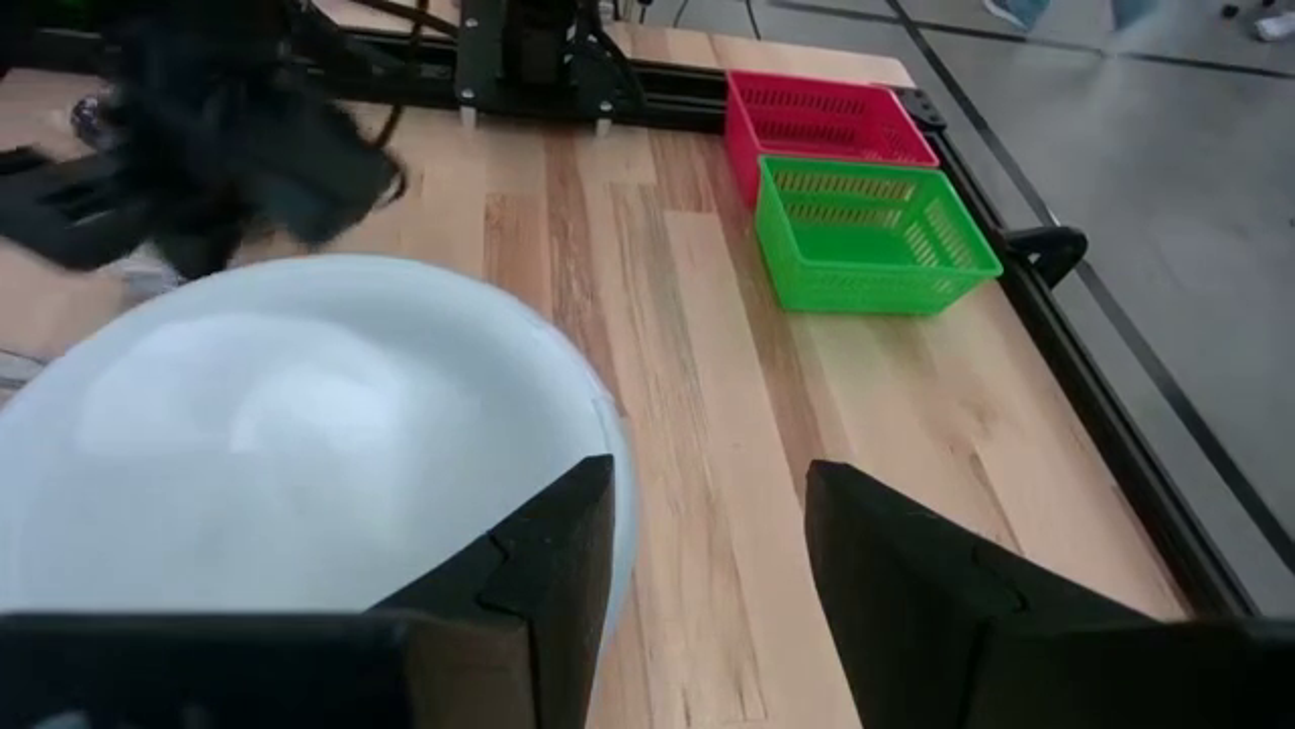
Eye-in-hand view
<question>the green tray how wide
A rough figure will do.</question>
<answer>16 cm.</answer>
